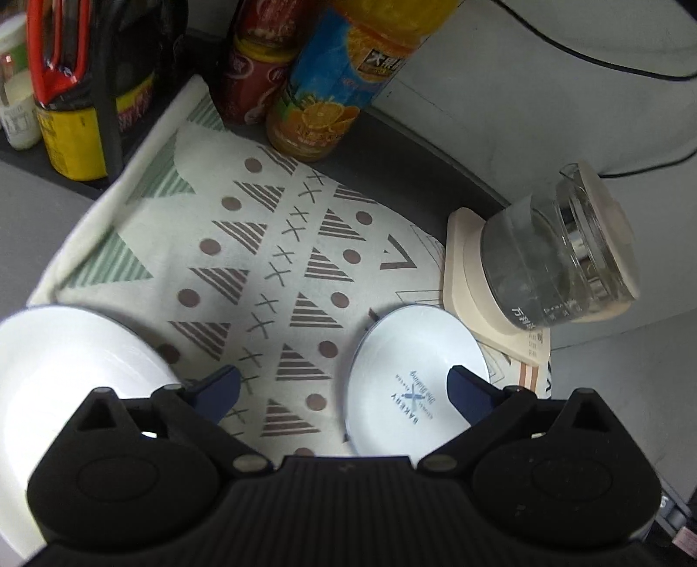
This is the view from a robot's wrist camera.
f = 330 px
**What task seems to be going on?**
The gripper seems to be reaching toward dishes on a table, perhaps to pick up or move one, though the exact task isn't clear.

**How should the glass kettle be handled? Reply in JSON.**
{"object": "glass kettle", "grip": "hold it by its handle if reachable", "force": "gentle but secure", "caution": "keep it upright and treat it as possibly hot"}

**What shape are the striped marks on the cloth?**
Most of the striped marks are triangles.

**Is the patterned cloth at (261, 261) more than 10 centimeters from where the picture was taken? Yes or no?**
yes

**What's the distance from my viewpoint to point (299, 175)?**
Estimated at 29.7 centimeters.

